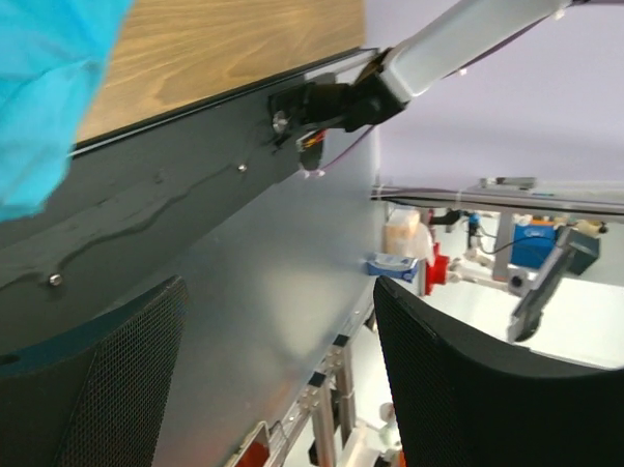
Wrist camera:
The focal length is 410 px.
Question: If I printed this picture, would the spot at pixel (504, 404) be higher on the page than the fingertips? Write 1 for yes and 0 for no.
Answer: 0

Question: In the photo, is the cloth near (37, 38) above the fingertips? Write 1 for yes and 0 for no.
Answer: 1

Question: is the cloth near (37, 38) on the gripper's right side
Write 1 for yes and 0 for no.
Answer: 0

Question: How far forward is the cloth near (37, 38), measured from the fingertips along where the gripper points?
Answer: 18.6cm

